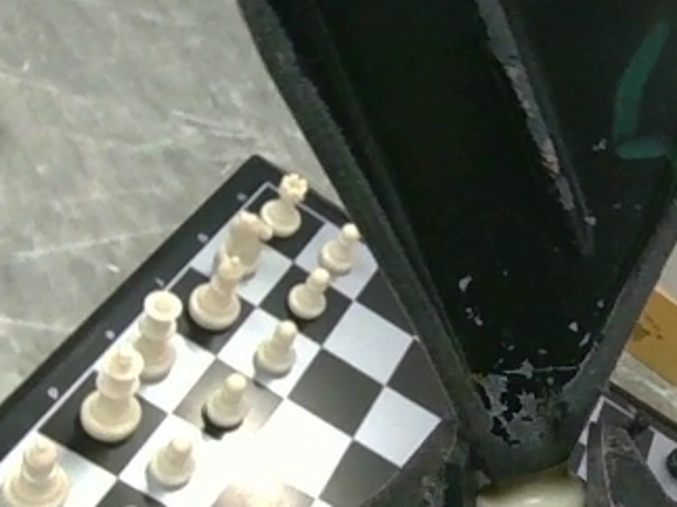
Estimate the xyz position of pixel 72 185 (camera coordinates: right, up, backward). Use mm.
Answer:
(-110, 28, -437)

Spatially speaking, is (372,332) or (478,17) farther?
(372,332)

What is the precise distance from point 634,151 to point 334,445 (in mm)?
281

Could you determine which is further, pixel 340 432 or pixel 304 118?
pixel 340 432

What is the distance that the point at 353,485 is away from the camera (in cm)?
36.5

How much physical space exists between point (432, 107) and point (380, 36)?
1.0cm

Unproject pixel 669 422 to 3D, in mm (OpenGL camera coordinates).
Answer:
(168, -86, -439)

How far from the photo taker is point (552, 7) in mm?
106

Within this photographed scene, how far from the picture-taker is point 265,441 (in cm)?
36.7

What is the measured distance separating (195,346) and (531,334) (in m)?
0.276

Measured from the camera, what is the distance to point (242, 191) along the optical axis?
1.457 ft

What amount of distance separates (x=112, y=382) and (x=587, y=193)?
243mm

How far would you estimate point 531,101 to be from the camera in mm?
108

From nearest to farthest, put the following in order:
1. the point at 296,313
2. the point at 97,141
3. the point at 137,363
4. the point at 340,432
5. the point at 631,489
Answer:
the point at 631,489 → the point at 137,363 → the point at 340,432 → the point at 296,313 → the point at 97,141

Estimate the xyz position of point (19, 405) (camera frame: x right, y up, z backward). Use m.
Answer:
(-0.107, -0.054, -0.350)

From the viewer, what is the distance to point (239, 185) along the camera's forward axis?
1.464 ft

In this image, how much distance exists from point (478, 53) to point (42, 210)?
0.344m

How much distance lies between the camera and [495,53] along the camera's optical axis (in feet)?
0.347

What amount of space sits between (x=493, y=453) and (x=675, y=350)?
14.47 inches

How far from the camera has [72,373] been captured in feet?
1.190

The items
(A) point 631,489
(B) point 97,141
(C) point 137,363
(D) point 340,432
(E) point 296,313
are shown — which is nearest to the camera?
(A) point 631,489

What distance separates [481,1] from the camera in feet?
0.341
